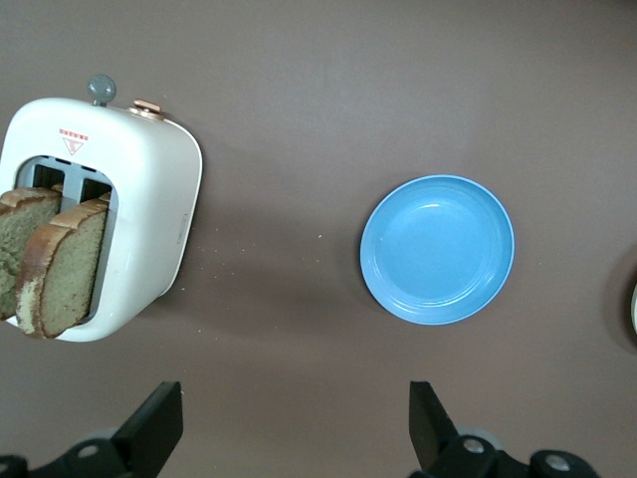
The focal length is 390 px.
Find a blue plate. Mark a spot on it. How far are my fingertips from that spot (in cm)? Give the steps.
Where the fingertips would meet: pixel (297, 389), depth ≈ 16.4 cm
Blue plate: pixel (439, 244), depth ≈ 51.4 cm
Ahead = object depth − fingertip depth = 51.4 − 16.4 = 35.0 cm
Right of the fingertips ≈ 16.7 cm
Down from the fingertips ≈ -6.1 cm
Total distance = √(ahead² + right² + down²) = √(35.0² + 16.7² + (-6.1)²) = 39.3 cm
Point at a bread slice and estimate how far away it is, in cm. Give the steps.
Location: (56, 278)
Opposite edges: (45, 336), (69, 209)
Span in the image = √((69 − 45)² + (336 − 209)²) = 129 px
True span ≈ 10.3 cm
Depth = focal length × true span / span in the image = 390 × 10.3 / 129 = 31.1 cm
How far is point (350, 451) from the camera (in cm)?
58.9
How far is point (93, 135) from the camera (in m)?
0.325
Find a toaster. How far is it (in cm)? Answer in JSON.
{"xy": [96, 148], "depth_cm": 32.7}
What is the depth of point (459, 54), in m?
0.470
